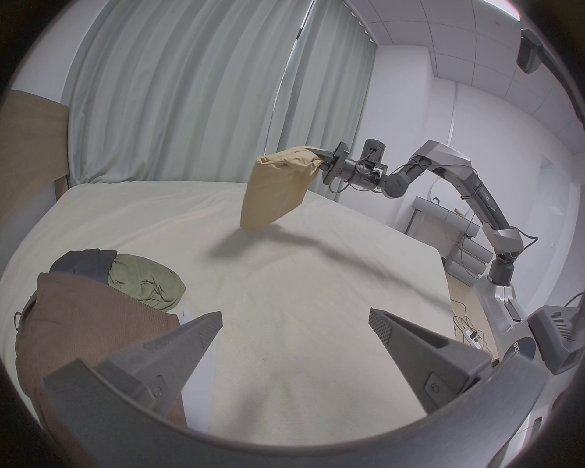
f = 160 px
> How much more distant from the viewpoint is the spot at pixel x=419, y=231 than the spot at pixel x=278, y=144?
2.3 feet
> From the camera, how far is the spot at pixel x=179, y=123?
2.4 feet
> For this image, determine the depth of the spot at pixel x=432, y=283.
1.5 feet
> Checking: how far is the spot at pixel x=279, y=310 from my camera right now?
0.8 feet
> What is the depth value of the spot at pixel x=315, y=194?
5.1 feet
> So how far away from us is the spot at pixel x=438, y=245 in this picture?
6.2 feet
